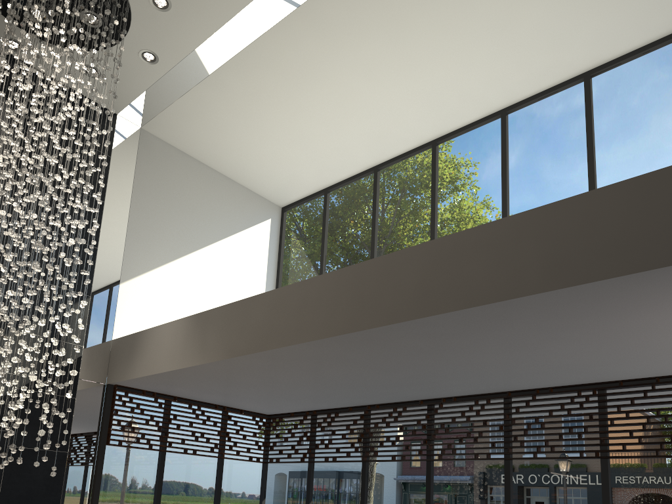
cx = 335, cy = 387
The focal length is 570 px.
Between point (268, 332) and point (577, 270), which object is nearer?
point (577, 270)

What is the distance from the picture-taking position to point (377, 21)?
5.11m

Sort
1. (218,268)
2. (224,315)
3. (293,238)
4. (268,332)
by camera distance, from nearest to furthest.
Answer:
(268,332)
(224,315)
(218,268)
(293,238)

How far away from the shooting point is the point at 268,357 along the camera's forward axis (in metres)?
4.64

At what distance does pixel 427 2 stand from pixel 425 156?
6.51ft

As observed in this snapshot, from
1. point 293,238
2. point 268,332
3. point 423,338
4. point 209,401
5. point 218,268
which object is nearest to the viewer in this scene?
point 423,338

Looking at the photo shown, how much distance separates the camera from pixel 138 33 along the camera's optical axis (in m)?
5.37

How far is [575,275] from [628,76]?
3.68 m

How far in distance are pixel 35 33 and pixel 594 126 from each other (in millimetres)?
5440

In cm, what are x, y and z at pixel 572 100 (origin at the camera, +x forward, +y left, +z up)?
(563, -235, 286)

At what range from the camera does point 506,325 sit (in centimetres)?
353

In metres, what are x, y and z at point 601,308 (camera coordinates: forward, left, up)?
(3.17, -1.49, 0.44)

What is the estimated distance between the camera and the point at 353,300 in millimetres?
3893

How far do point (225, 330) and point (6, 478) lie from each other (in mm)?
2576

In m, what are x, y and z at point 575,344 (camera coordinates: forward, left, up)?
(3.86, -1.63, 0.29)

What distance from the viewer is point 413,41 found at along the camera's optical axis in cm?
530

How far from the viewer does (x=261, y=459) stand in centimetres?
758

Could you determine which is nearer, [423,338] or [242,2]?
[423,338]

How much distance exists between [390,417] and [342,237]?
2641mm

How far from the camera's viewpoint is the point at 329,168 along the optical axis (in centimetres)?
740

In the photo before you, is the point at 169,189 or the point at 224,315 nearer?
the point at 224,315

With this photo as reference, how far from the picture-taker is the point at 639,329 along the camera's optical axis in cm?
347

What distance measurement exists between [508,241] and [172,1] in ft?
13.1
